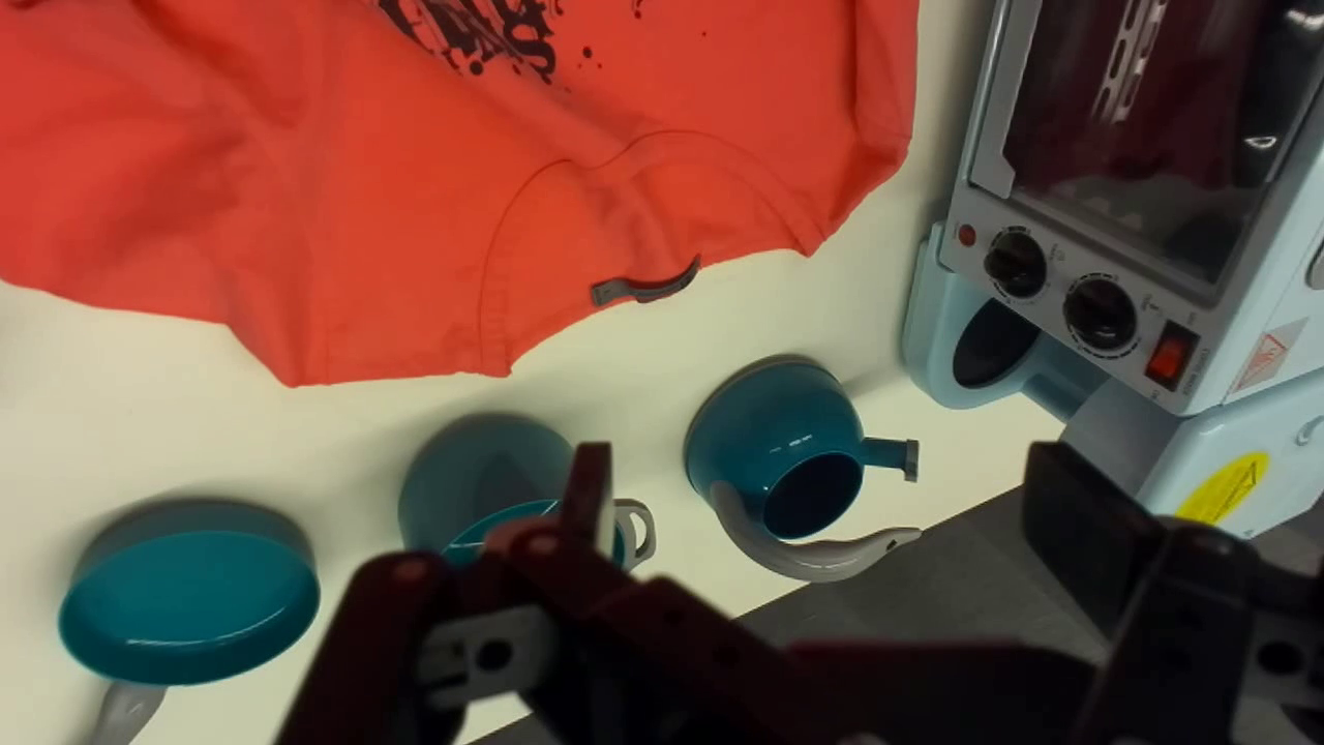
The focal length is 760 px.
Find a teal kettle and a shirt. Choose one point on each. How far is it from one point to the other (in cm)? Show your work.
Teal kettle: pixel (771, 423), depth ≈ 48.2 cm
Shirt: pixel (394, 208), depth ≈ 34.0 cm
Gap in the image plane ≈ 21.6 cm
Depth gap = 48.2 − 34.0 = 14.2 cm
Total distance = √(gap in the image plane² + depth gap²) = √(21.6² + 14.2²) = 25.8 cm
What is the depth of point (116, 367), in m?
0.34
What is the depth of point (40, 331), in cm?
31.5
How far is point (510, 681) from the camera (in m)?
0.12
